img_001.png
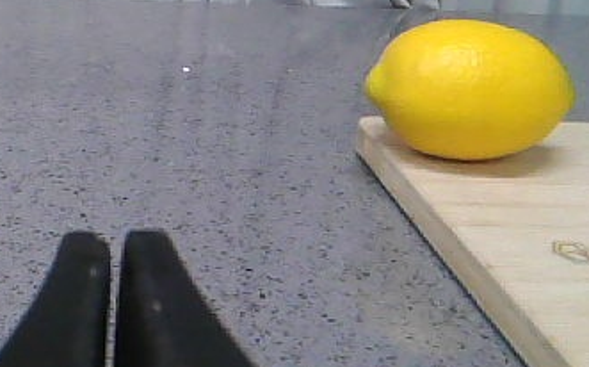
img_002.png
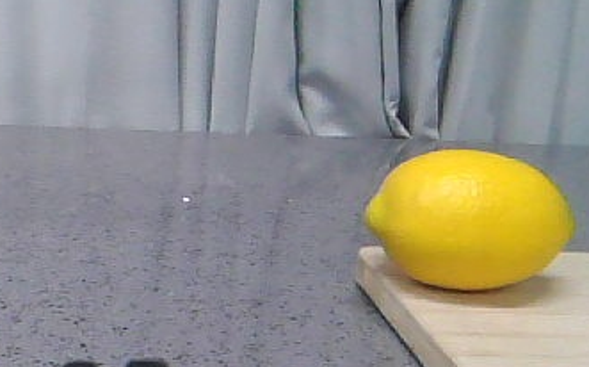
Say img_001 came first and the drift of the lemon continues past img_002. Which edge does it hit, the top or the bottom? the bottom
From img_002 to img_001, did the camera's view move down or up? down
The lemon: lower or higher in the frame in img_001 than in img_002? higher
